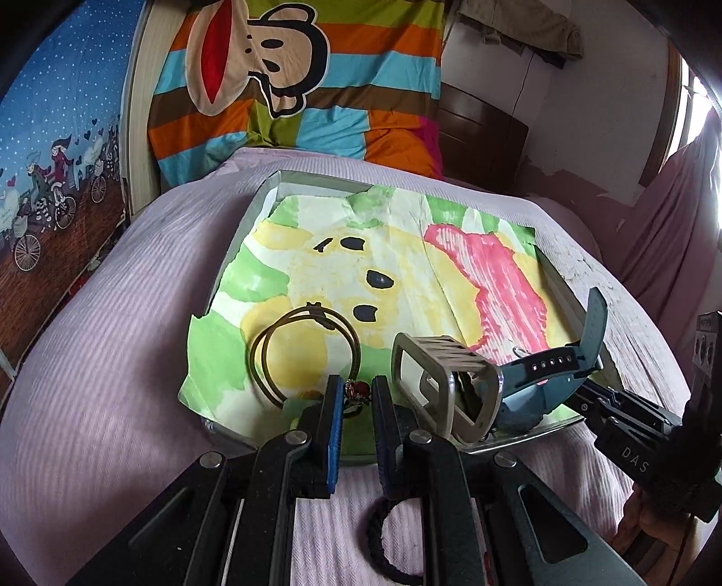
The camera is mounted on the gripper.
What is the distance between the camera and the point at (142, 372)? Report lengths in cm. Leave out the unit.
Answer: 10
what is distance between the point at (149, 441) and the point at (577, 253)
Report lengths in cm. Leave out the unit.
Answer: 57
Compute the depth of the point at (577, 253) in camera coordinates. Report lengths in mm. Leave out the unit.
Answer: 362
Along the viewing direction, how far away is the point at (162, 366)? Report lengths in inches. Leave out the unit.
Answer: 4
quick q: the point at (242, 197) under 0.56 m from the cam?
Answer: Yes
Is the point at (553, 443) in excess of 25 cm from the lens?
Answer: No
